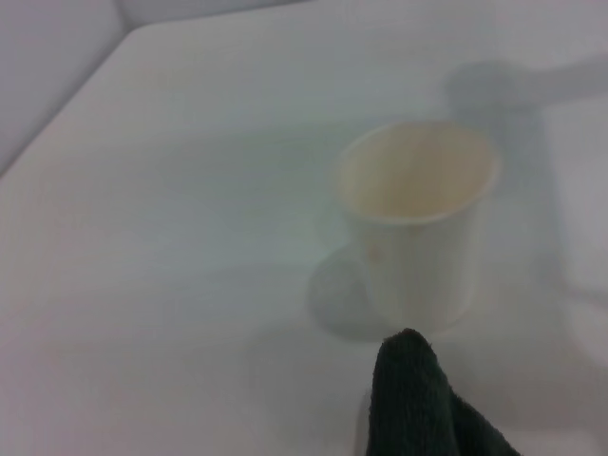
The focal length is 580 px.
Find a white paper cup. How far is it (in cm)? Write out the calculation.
Position in the image: (414, 182)
Edge pixels: (386, 319), (428, 122)
Apparent span = sqrt((428 - 386)^2 + (319 - 122)^2) = 201 px
Physical span ≈ 10.0 cm
Distance = focal length * physical span / apparent span = 580 * 10.0 / 201 = 28.9 cm
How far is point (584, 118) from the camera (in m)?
0.394
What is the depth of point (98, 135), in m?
0.502
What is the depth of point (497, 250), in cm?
31.6
